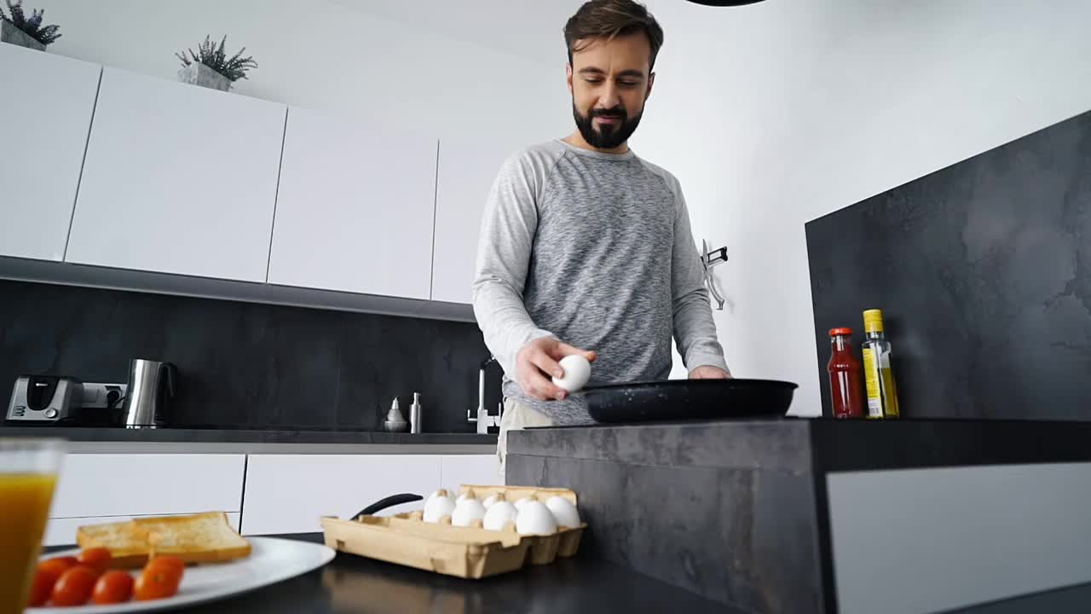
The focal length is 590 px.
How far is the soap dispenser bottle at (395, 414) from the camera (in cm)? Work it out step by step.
Opposite edges: (393, 398), (404, 431)
Actual size ≈ 14.2 cm
Apparent size = √((404 - 393)² + (431 - 398)²) = 35 px
Depth = focal length · actual size / apparent size = 590 · 14.2 / 35 = 239.4 cm
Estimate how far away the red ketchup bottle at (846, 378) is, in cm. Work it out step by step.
Opposite edges: (839, 327), (849, 418)
Actual size ≈ 23.2 cm
Apparent size = √((849 - 839)² + (418 - 327)²) = 92 px
Depth = focal length · actual size / apparent size = 590 · 23.2 / 92 = 148.8 cm
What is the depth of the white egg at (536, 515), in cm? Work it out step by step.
Opposite edges: (514, 523), (557, 523)
Actual size ≈ 4.2 cm
Apparent size = 557 - 514 = 43 px
Depth = focal length · actual size / apparent size = 590 · 4.2 / 43 = 57.6 cm
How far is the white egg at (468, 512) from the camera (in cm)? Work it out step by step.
Opposite edges: (452, 512), (484, 512)
Actual size ≈ 3.5 cm
Apparent size = 484 - 452 = 32 px
Depth = focal length · actual size / apparent size = 590 · 3.5 / 32 = 64.5 cm
